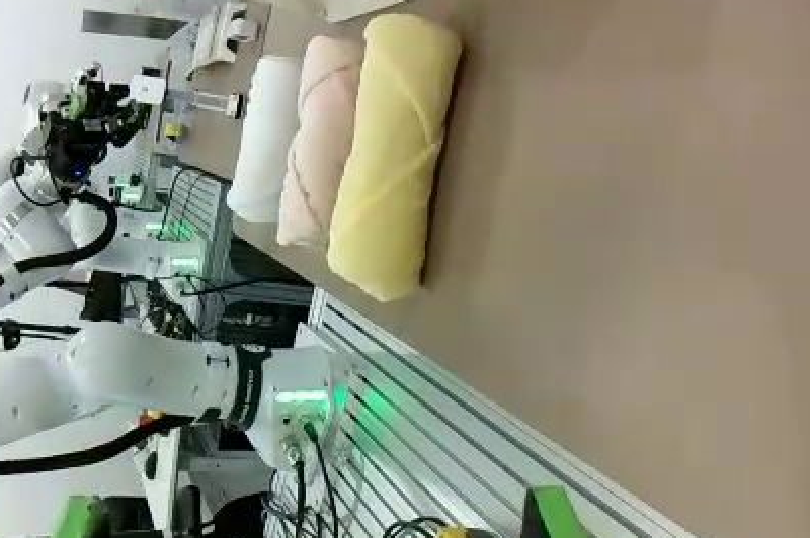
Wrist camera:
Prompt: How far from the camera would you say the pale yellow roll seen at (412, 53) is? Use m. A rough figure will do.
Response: 0.54 m

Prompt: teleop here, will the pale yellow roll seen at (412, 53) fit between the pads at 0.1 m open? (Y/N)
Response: Y

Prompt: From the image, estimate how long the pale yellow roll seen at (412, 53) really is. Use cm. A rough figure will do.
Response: 23 cm

